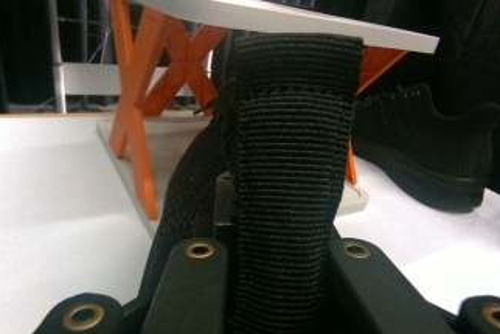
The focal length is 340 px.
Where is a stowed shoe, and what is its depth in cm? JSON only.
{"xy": [429, 146], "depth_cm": 39.8}
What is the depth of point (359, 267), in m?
0.072
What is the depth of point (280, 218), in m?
0.075
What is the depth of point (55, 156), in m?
0.354
